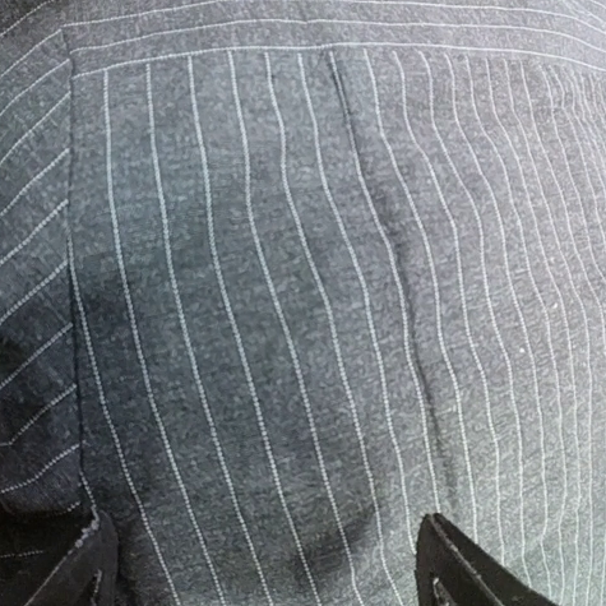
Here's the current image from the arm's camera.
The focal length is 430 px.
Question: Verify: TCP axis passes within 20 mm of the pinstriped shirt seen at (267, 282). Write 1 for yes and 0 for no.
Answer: 0

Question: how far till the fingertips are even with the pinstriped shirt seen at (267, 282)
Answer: roughly 4.0 cm

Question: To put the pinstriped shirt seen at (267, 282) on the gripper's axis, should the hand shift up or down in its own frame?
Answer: up

